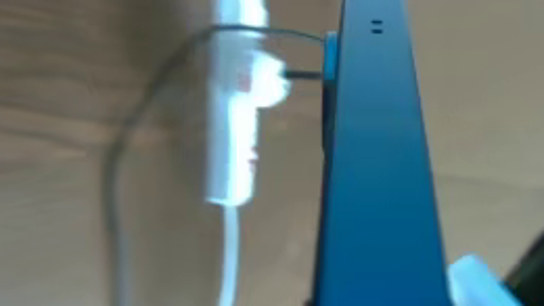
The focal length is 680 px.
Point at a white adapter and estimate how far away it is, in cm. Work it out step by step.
Location: (250, 86)
Edges: (209, 96), (283, 98)
Size in pixels = sqrt((283 - 209)**2 + (98 - 96)**2) = 74 px
Real size ~ 6.9 cm
Distance = focal length * real size / size in pixels = 680 * 6.9 / 74 = 63.4 cm
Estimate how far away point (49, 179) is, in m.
0.426
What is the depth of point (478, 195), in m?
1.024
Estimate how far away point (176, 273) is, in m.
0.619
